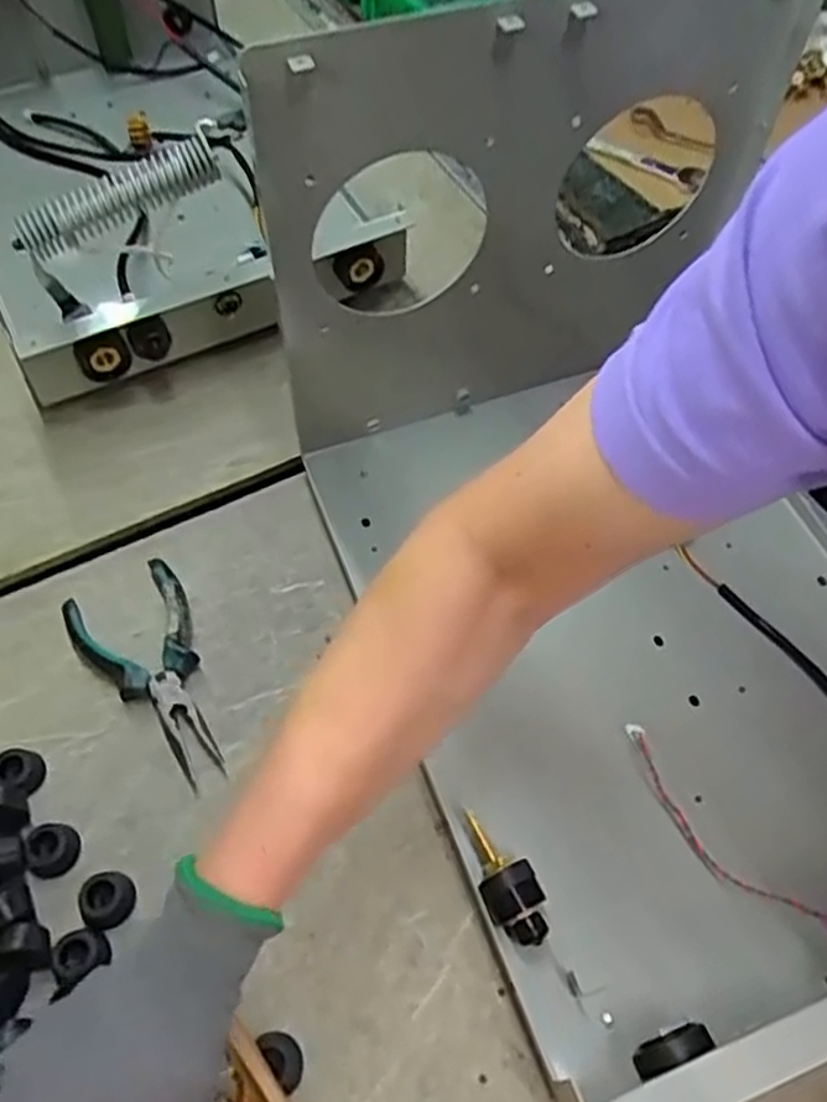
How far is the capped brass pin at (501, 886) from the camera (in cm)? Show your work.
Edge pixels: (469, 811), (527, 946)
Actual size across the line of sight ≈ 8.2 cm
Size in the image = √((527 − 469)² + (946 − 811)²) = 147 px
Focal length ≈ 850 px
Distance from the camera = focal length × actual size ÷ size in the image = 850 × 8.2 ÷ 147 = 47.4 cm
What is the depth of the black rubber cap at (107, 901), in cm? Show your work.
Edge pixels: (106, 871), (106, 931)
Actual size across the line of sight ≈ 3.4 cm
Size in the image = 931 − 871 = 60 px
Distance from the camera = focal length × actual size ÷ size in the image = 850 × 3.4 ÷ 60 = 48.2 cm
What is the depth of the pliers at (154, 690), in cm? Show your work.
Edge pixels: (151, 559), (195, 792)
Actual size across the line of sight ≈ 15.4 cm
Size in the image = √((195 − 151)² + (792 − 559)²) = 237 px
Distance from the camera = focal length × actual size ÷ size in the image = 850 × 15.4 ÷ 237 = 55.2 cm
